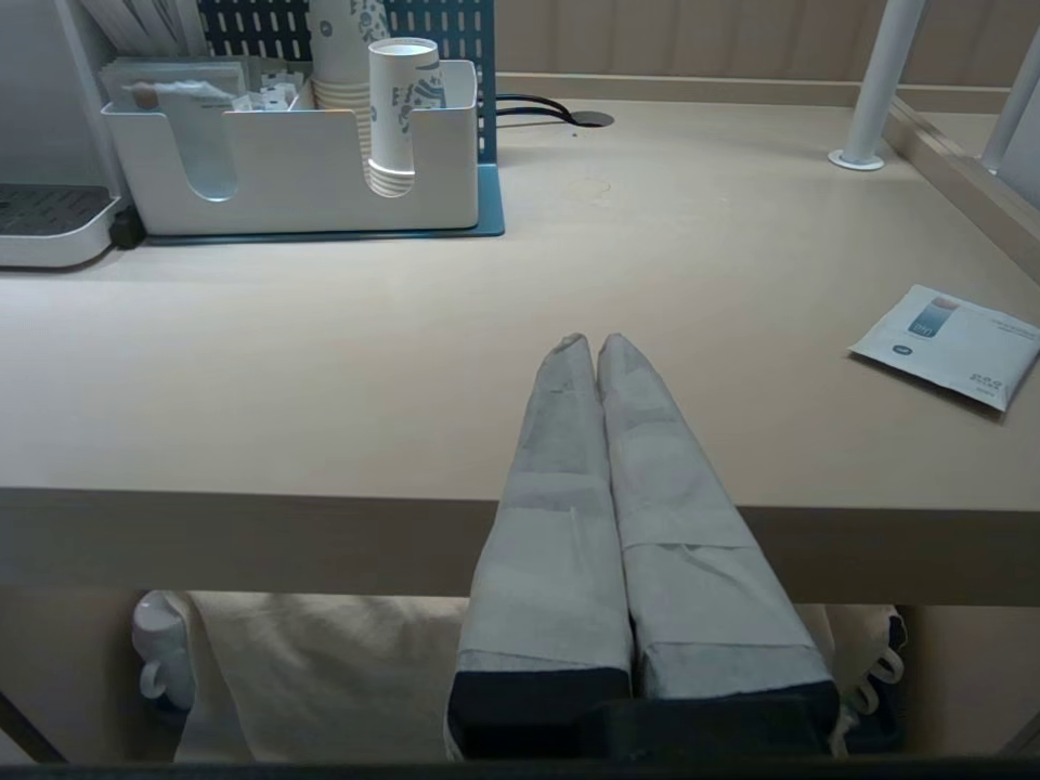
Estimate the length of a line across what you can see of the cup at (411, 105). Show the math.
Real size ≈ 5.8 cm
Endpoints: (371, 105), (445, 105)
Apparent size = 445 - 371 = 74 px
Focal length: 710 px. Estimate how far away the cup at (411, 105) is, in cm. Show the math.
Depth = focal length * real size / apparent size = 710 * 5.8 / 74 = 55.6 cm
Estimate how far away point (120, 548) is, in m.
0.412
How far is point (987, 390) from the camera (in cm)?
44.5
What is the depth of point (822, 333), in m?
0.504
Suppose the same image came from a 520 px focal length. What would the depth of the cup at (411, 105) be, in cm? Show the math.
Depth = focal length * real size / apparent size = 520 * 5.8 / 74 = 40.8 cm
